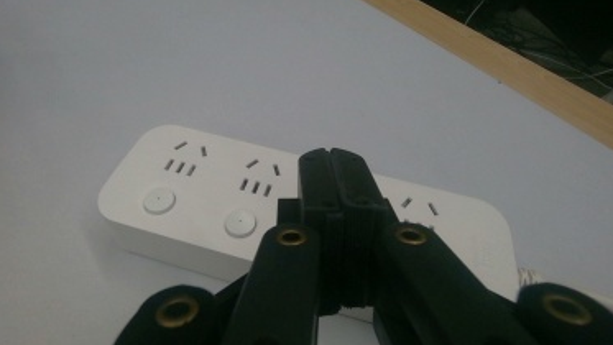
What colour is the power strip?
The power strip is white.
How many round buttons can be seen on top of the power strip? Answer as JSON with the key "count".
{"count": 2}
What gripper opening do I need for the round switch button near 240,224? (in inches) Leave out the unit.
0.6
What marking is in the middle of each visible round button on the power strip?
Each visible round button has a small dark dot in its middle.
